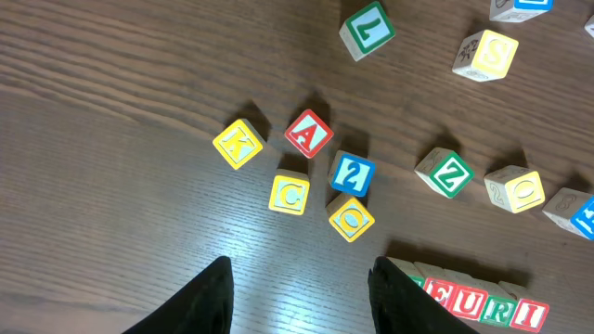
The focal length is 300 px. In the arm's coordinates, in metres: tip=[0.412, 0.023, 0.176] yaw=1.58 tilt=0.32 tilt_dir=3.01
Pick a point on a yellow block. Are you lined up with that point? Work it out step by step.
Yellow block: at (290, 193)
Spot straight below the gripper: (289, 183)
Error right in the picture ≈ 0.001 m
Error up in the picture ≈ -0.008 m
Picture right, in the arm's axes = (cos(yaw), sin(yaw)) = (cos(1.58), sin(1.58)) = (-0.009, 1.000)
Picture up, in the arm's axes = (-sin(yaw), cos(yaw)) = (-1.000, -0.009)
Move = error right · picture right + error up · picture up = 0.001 · (-0.009, 1.000) + (-0.008) · (-1.000, -0.009) = (0.008, 0.001) m
New position = tip + move = (0.412, 0.023) + (0.008, 0.001) = (0.420, 0.024) m
Distance to move = √(0.008² + 0.001²) = 0.008 m
Lined up (within 0.02 m)? 0.008 < 0.02, so yes
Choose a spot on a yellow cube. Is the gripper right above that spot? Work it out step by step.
Yellow cube: at (238, 142)
Spot straight below the gripper: (289, 183)
Error right in the picture ≈ -0.041 m
Error up in the picture ≈ 0.033 m
Picture right, in the arm's axes = (cos(yaw), sin(yaw)) = (cos(1.58), sin(1.58)) = (-0.009, 1.000)
Picture up, in the arm's axes = (-sin(yaw), cos(yaw)) = (-1.000, -0.009)
Move = error right · picture right + error up · picture up = -0.041 · (-0.009, 1.000) + 0.033 · (-1.000, -0.009) = (-0.033, -0.041) m
New position = tip + move = (0.412, 0.023) + (-0.033, -0.041) = (0.379, -0.018) m
Distance to move = √((-0.033)² + (-0.041)²) = 0.053 m
Lined up (within 0.02 m)? 0.053 ≥ 0.02, so no
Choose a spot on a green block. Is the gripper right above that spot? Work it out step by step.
Green block: at (499, 306)
Spot straight below the gripper: (289, 183)
Error right in the picture ≈ 0.192 m
Error up in the picture ≈ -0.115 m
Picture right, in the arm's axes = (cos(yaw), sin(yaw)) = (cos(1.58), sin(1.58)) = (-0.009, 1.000)
Picture up, in the arm's axes = (-sin(yaw), cos(yaw)) = (-1.000, -0.009)
Move = error right · picture right + error up · picture up = 0.192 · (-0.009, 1.000) + (-0.115) · (-1.000, -0.009) = (0.113, 0.193) m
New position = tip + move = (0.412, 0.023) + (0.113, 0.193) = (0.525, 0.216) m
Distance to move = √(0.113² + 0.193²) = 0.224 m
Lined up (within 0.02 m)? 0.224 ≥ 0.02, so no
